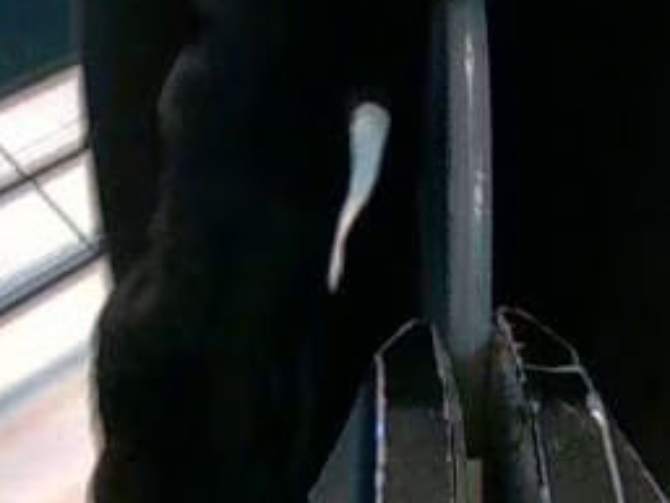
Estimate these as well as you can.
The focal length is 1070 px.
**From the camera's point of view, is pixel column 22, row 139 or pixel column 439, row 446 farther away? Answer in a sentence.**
Between pixel column 439, row 446 and pixel column 22, row 139, the more distant from the lens is pixel column 22, row 139.

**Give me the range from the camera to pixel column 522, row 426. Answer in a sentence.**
The camera is separated from pixel column 522, row 426 by 8.3 cm.

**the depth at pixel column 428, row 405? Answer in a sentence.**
The estimated depth of pixel column 428, row 405 from the camera is 8.5 cm.

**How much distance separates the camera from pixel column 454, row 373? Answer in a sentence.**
Pixel column 454, row 373 appears at a camera distance of 9.3 cm.

